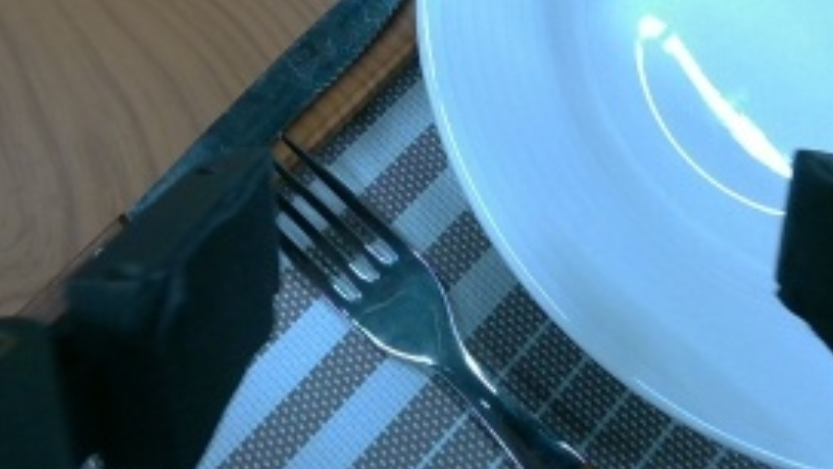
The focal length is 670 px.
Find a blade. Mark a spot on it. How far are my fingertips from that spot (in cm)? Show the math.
Where the fingertips would meet: at (523, 182), depth ≈ 11.2 cm
Blade: at (320, 56), depth ≈ 17.4 cm
Ahead = object depth - fingertip depth = 17.4 - 11.2 = 6.2 cm
Right of the fingertips ≈ -4.8 cm
Down from the fingertips ≈ -2.9 cm
Total distance = √(ahead² + right² + down²) = √(6.2² + (-4.8)² + (-2.9)²) = 8.4 cm
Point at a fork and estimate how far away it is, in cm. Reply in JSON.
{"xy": [356, 259], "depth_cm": 16.8}
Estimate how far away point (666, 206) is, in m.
0.158
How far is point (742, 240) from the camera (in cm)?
16.1
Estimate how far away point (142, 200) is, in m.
0.164
